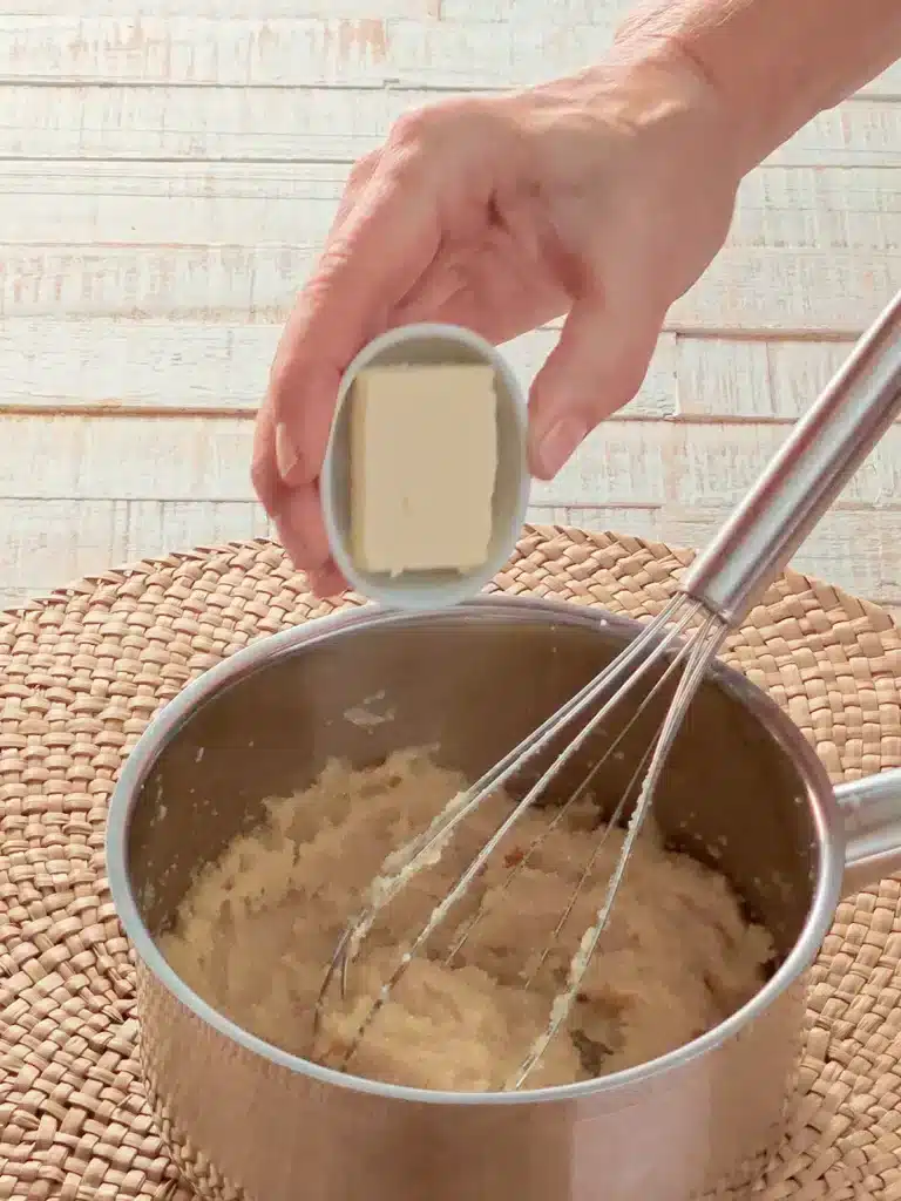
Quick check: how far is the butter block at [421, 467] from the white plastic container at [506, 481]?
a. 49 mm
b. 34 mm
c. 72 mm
b. 34 mm
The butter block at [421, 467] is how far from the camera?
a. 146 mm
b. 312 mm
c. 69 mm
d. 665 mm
d. 665 mm
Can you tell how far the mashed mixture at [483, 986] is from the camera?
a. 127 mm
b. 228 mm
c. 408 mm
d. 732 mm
d. 732 mm
